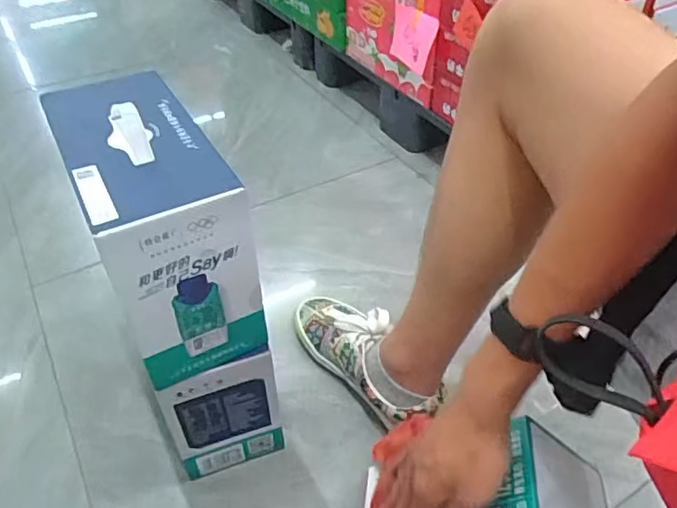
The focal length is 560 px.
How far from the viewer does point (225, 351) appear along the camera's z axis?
0.587 m

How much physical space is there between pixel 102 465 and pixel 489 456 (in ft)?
1.701

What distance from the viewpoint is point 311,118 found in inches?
53.60

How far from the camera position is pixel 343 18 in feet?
4.239

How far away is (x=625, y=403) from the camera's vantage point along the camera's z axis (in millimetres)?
336

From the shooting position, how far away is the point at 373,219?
3.571ft

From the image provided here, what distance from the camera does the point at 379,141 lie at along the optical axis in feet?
4.168

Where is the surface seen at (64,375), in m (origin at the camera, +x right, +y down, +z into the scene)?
(-0.397, 0.177, 0.811)

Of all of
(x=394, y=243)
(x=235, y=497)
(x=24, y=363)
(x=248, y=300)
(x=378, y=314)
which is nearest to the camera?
(x=248, y=300)

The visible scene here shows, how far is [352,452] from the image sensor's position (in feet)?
2.398

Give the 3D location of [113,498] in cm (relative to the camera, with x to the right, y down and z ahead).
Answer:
(-27.9, 30.3, 69.4)

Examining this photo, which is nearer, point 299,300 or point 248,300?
point 248,300

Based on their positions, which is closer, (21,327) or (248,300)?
(248,300)

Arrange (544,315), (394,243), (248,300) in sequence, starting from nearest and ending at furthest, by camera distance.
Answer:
(544,315) → (248,300) → (394,243)

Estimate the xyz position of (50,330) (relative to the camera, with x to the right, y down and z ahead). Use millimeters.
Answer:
(-451, 119, 877)

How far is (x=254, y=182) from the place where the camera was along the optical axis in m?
1.149

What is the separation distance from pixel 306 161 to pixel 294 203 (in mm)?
137

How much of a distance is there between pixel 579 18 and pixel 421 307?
33.9 cm

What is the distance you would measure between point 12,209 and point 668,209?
1209mm

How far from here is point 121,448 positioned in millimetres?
742

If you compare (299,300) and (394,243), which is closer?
(299,300)

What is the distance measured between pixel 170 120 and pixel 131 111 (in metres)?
0.048

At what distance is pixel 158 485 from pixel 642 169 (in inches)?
25.53
